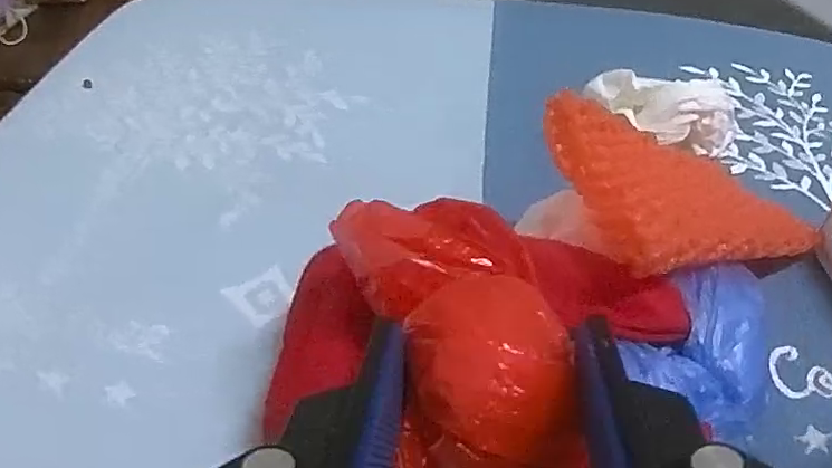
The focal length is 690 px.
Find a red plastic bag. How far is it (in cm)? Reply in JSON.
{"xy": [399, 252], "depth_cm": 15.1}
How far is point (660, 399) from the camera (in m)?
0.10
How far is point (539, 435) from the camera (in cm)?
11.3
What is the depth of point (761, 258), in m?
0.24
